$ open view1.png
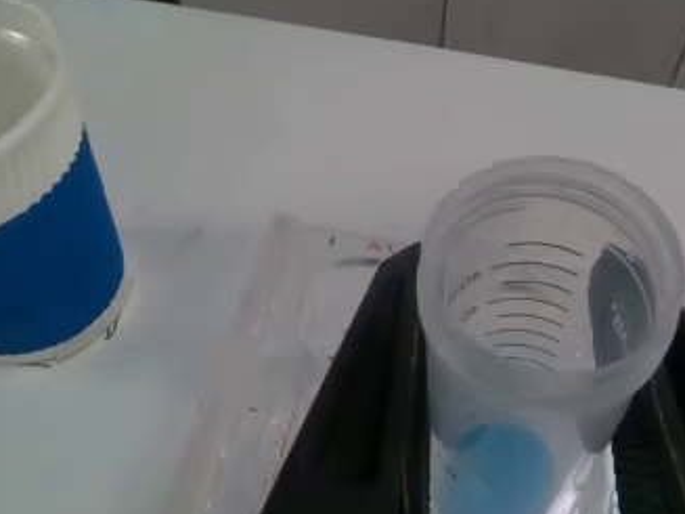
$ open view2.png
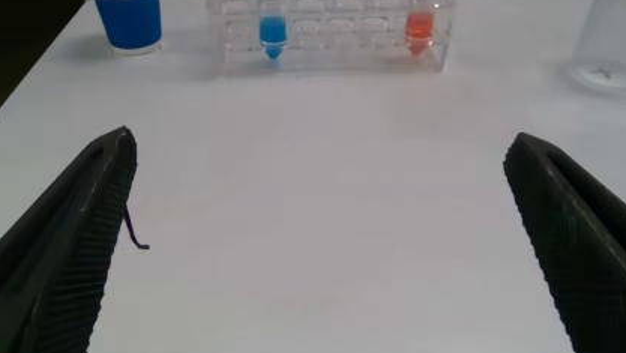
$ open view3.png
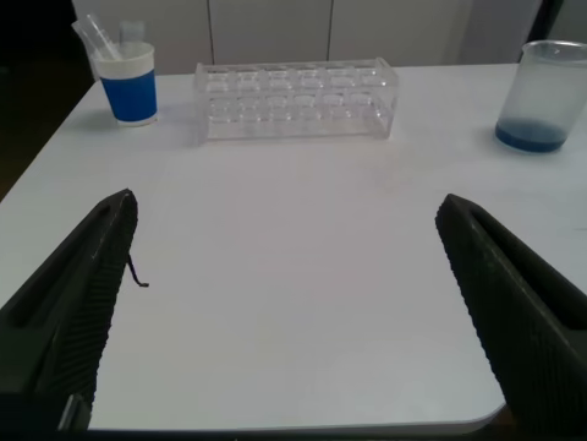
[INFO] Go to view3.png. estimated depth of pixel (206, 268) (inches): 12.8
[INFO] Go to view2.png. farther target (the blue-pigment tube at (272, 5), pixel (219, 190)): blue-pigment tube at (272, 5)
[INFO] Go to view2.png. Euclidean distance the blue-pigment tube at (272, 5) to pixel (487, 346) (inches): 13.9
